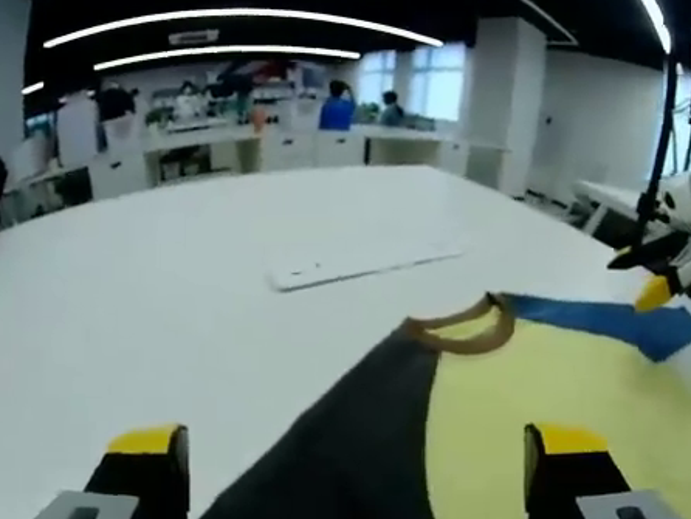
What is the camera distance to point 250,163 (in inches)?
94.80

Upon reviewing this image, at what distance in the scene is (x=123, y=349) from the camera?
0.814 feet

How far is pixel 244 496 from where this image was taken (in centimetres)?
14.8

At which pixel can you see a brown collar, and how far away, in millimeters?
(459,327), 303 millimeters

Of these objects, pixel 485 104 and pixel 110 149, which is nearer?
pixel 110 149

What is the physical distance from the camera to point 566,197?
3.94 meters

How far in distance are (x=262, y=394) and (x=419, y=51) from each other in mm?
6408

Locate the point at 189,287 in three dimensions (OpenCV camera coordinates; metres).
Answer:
(-0.180, 0.029, 0.349)

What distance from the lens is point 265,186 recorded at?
0.74 m

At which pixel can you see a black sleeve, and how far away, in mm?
[310,491], 155 mm

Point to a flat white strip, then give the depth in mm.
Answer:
[364,264], 418 mm

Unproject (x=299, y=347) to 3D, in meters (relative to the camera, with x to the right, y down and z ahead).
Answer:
(-0.040, 0.076, 0.275)

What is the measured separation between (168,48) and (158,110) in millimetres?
1578

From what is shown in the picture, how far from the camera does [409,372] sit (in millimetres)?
247

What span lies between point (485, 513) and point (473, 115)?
187.66 inches

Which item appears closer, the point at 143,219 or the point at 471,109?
the point at 143,219

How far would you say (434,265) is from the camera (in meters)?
0.43

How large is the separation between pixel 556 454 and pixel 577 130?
5.16 m

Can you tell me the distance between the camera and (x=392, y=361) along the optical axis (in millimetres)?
259

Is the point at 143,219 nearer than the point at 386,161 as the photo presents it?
Yes

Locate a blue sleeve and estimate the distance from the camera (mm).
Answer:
(592, 323), 313 mm
